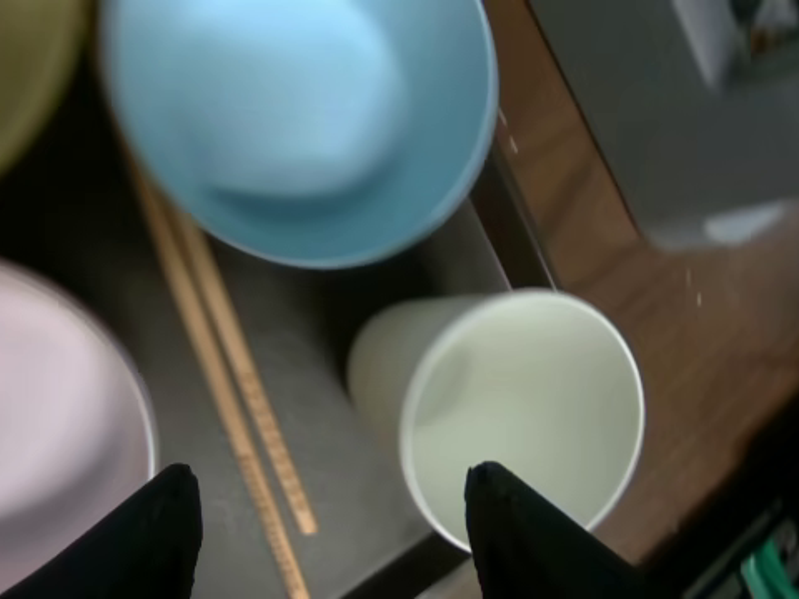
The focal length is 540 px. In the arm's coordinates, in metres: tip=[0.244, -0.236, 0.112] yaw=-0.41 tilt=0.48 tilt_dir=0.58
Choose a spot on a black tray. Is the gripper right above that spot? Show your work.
Black tray: pixel (55, 218)
Where the gripper would land: (242, 372)
Gap right in the image ~ -0.065 m
Gap up in the image ~ 0.056 m
Image right, in the arm's axes = (cos(yaw), sin(yaw)) = (cos(-0.41), sin(-0.41)) = (0.917, -0.399)
Image up, in the arm's axes = (-sin(yaw), cos(yaw)) = (0.399, 0.917)
Move = gap right * image right + gap up * image up = -0.065 * (0.917, -0.399) + 0.056 * (0.399, 0.917) = (-0.037, 0.077) m
Goal = tip + move = (0.244, -0.236) + (-0.037, 0.077) = (0.207, -0.159) m
Distance to move = sqrt((-0.037)**2 + 0.077**2) = 0.085 m
Lined up (within 0.02 m)? 0.085 >= 0.02, so no
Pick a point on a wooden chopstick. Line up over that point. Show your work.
Wooden chopstick: pixel (203, 267)
Where the gripper would land: (242, 372)
Gap right in the image ~ -0.014 m
Gap up in the image ~ 0.040 m
Image right, in the arm's axes = (cos(yaw), sin(yaw)) = (cos(-0.41), sin(-0.41)) = (0.917, -0.399)
Image up, in the arm's axes = (-sin(yaw), cos(yaw)) = (0.399, 0.917)
Move = gap right * image right + gap up * image up = -0.014 * (0.917, -0.399) + 0.040 * (0.399, 0.917) = (0.003, 0.042) m
Goal = tip + move = (0.244, -0.236) + (0.003, 0.042) = (0.247, -0.194) m
Distance to move = sqrt(0.003**2 + 0.042**2) = 0.042 m
Lined up already (within 0.02 m)? 0.042 >= 0.02, so no
